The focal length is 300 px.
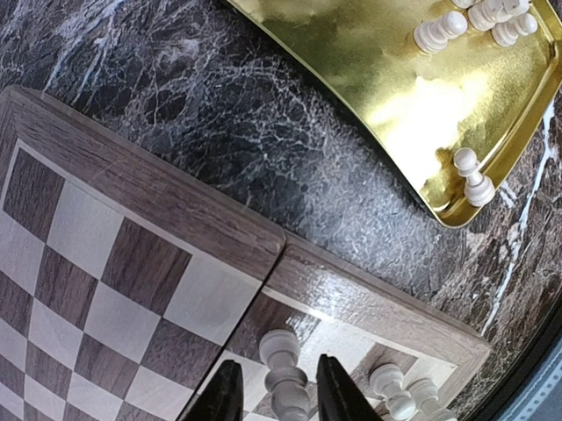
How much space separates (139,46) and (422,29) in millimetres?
130

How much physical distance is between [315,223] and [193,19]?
10.8 centimetres

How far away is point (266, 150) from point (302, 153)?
0.051 feet

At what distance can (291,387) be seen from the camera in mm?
83

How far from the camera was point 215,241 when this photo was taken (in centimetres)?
10.6

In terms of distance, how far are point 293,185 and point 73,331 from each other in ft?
0.402

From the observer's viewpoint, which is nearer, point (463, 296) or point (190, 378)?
point (190, 378)

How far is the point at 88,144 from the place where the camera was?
0.096m

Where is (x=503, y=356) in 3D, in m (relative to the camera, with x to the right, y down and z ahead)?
(0.175, 0.110, 0.164)

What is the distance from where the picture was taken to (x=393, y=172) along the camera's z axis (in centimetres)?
12.9

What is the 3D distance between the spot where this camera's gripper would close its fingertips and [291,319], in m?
0.025

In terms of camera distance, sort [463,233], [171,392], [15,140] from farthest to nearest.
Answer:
[463,233]
[171,392]
[15,140]

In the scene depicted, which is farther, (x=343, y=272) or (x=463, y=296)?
(x=463, y=296)

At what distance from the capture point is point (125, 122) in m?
0.120

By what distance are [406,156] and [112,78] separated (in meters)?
0.139

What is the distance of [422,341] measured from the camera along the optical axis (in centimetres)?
12.2

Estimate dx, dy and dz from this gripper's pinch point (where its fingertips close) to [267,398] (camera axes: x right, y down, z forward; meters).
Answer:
(-0.005, 0.033, 0.029)

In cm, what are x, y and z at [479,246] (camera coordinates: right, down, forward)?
(11.7, 2.0, 14.3)

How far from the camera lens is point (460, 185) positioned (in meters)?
0.133

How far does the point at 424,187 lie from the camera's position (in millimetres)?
132

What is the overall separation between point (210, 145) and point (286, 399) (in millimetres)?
101

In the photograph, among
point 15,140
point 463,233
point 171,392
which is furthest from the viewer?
point 463,233

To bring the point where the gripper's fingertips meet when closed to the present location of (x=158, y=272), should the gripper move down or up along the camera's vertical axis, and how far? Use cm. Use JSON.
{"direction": "up", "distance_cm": 3.1}

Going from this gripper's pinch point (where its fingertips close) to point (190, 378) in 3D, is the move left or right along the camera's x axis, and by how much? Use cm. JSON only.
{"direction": "left", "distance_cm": 4.0}

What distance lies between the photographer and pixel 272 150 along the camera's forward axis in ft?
0.416

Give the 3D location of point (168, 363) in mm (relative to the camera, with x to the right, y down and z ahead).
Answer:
(-46, 66, 114)
